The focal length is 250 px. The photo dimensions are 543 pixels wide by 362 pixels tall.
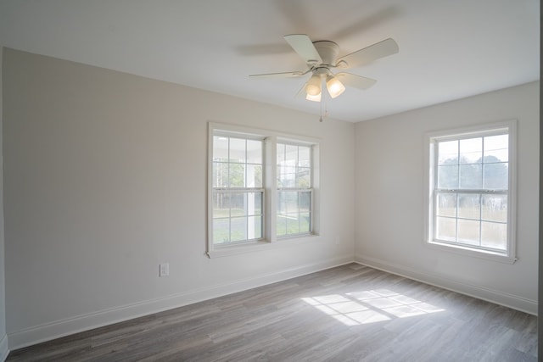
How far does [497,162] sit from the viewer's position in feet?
9.76

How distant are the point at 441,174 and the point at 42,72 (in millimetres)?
4617

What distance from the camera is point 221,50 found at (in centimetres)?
208

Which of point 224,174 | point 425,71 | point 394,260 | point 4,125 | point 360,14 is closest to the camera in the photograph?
point 360,14

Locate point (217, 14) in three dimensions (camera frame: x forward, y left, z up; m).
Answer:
(1.64, 0.35, 1.09)

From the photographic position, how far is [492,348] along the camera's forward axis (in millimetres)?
2104

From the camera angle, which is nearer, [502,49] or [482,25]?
[482,25]

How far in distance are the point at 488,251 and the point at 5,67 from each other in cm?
517

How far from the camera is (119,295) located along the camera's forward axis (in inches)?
97.0

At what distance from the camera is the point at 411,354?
2.03 meters

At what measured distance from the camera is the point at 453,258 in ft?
10.7

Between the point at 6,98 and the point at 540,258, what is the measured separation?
3343 millimetres

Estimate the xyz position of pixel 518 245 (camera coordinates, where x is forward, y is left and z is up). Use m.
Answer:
(2.76, -2.73, -0.71)

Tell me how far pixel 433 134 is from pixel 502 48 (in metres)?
1.55

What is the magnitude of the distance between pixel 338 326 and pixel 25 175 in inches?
122

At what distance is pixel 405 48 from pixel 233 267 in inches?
114

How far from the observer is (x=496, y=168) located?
9.78ft

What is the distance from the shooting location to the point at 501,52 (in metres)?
2.05

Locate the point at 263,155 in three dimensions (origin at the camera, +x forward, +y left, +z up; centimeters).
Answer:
(359, 12, 36)

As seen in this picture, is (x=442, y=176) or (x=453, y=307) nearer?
(x=453, y=307)

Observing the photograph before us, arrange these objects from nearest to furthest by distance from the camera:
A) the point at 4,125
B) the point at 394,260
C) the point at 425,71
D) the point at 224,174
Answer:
the point at 4,125 < the point at 425,71 < the point at 224,174 < the point at 394,260

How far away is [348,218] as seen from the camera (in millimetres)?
4434

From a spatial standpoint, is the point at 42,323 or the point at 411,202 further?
the point at 411,202
